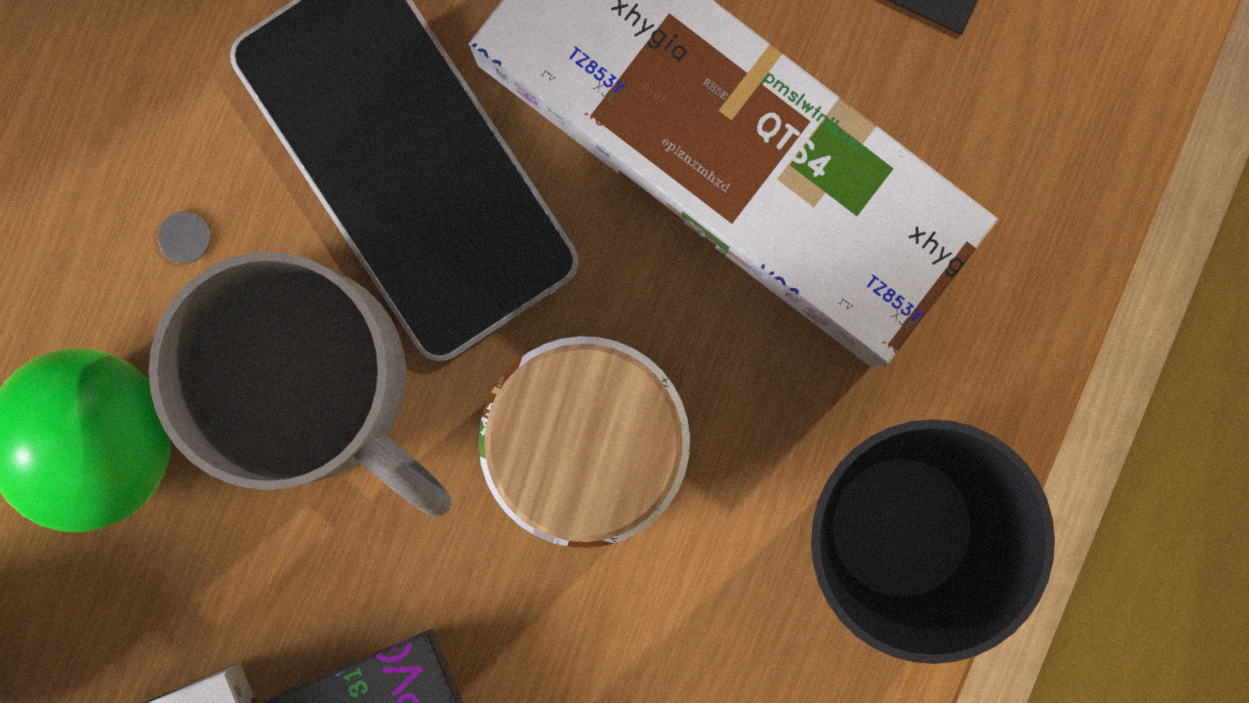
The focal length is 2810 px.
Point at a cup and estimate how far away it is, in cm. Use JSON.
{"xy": [933, 541], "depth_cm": 104.8}
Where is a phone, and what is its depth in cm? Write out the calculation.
Location: (406, 166)
Opposite edges: (327, 209), (482, 107)
Size in pixels = √((482 − 327)² + (209 − 107)²) = 186 px
Actual size ≈ 6.9 cm
Depth = focal length × actual size / size in pixels = 2810 × 6.9 / 186 = 104.2 cm
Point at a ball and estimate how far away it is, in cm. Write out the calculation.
Location: (79, 440)
Opposite edges: (85, 349), (85, 530)
Size in pixels = 530 − 349 = 181 px
Actual size ≈ 6.5 cm
Depth = focal length × actual size / size in pixels = 2810 × 6.5 / 181 = 100.9 cm
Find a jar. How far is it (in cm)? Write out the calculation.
Location: (584, 441)
Opposite edges: (479, 441), (689, 441)
Size in pixels = 689 − 479 = 210 px
Actual size ≈ 6.8 cm
Depth = focal length × actual size / size in pixels = 2810 × 6.8 / 210 = 91.0 cm
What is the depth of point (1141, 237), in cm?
105.5
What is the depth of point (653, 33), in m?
0.99
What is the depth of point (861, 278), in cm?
98.7
